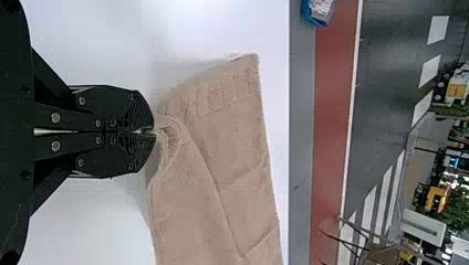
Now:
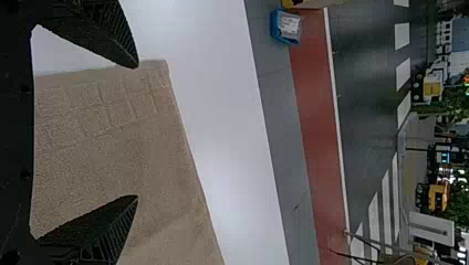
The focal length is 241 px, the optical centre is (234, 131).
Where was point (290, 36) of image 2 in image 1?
[319, 18]
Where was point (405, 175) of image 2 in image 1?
[408, 173]
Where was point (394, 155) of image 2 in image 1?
[401, 152]
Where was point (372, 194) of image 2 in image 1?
[371, 186]
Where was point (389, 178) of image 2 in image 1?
[392, 174]
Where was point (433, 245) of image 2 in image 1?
[420, 243]
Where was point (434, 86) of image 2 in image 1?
[459, 88]
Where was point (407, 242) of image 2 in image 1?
[396, 236]
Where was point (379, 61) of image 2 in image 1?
[407, 54]
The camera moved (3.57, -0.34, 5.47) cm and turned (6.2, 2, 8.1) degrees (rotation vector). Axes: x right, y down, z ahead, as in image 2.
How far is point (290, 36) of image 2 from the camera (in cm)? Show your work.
Match in image 1: (319, 18)
Lens distortion: small
Without the rotation = (319, 18) rotated by (-6.2, -2, -8.1) degrees = (292, 40)
Parallax in y = 40 - 36 = 4 px, too small to triangulate
Depth by eye ≈ 187.4 cm
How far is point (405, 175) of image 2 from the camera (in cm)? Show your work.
Match in image 1: (408, 173)
Lens distortion: small
Without the rotation = (408, 173) rotated by (-6.2, -2, -8.1) degrees = (405, 174)
Parallax in y = 174 - 175 = -1 px, too small to triangulate
Depth by eye ≈ 609.2 cm
